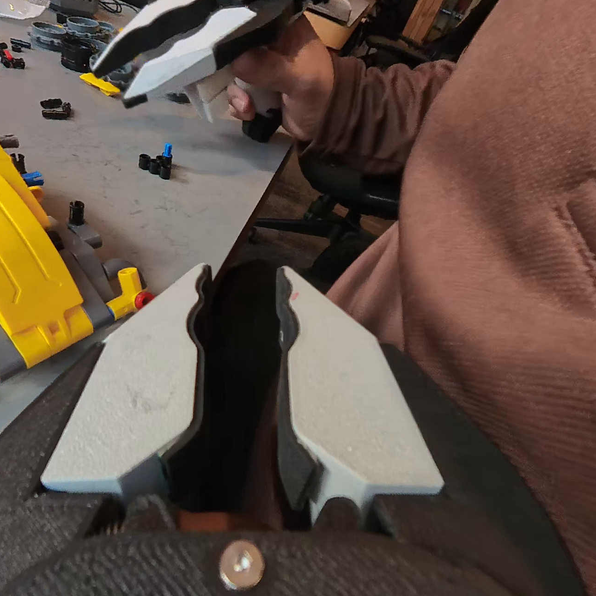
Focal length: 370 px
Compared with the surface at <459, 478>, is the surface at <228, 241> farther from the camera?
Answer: Yep
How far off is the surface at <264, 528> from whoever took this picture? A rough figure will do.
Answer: 10 centimeters
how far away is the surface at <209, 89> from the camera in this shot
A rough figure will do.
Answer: 26 centimeters
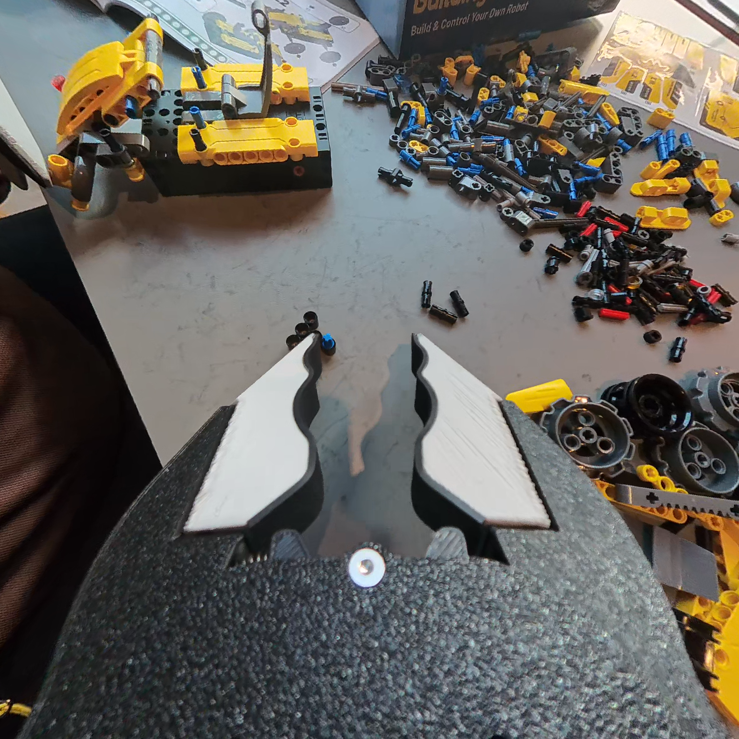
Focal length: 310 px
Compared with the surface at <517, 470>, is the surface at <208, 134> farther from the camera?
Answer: Yep
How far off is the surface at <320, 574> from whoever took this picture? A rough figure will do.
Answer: 5 centimeters
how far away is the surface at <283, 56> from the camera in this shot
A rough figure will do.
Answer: 24 centimeters
